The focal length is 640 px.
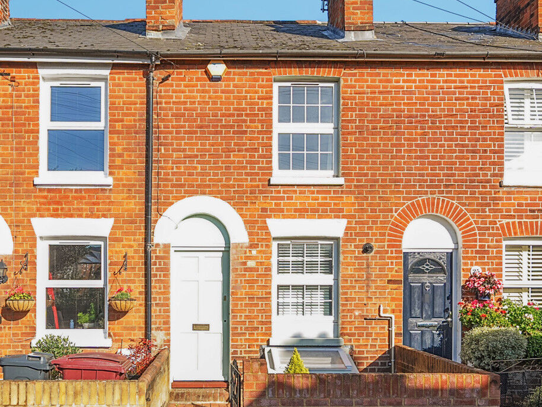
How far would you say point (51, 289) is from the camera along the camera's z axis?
437 inches

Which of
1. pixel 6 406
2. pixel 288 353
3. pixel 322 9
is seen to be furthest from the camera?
pixel 322 9

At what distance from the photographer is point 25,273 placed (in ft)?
35.9

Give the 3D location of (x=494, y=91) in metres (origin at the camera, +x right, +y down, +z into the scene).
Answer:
(3.93, -1.96, 11.05)

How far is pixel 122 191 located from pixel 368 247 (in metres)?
4.28

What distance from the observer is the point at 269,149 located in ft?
36.2

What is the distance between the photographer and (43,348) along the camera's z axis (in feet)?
34.6

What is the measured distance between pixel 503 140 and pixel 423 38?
105 inches

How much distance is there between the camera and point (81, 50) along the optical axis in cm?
1094

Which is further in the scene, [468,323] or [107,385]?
[468,323]

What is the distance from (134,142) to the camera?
11085mm

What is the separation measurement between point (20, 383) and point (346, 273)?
5.50 meters

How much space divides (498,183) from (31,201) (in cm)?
796

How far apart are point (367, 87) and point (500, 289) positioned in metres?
4.14

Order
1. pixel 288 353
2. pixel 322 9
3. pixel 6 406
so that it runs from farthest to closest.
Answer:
pixel 322 9 → pixel 288 353 → pixel 6 406

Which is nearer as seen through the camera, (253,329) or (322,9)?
(253,329)

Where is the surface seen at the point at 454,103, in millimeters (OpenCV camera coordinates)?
(3209, -1738, 11057)

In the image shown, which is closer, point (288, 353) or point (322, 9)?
point (288, 353)

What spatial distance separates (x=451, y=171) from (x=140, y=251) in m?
5.51

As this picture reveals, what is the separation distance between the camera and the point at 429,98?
11.1 metres

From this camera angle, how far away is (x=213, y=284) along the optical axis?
434 inches

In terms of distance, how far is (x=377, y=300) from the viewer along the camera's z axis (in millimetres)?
10800

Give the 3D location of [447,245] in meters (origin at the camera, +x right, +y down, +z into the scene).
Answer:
(3.10, 0.74, 11.03)
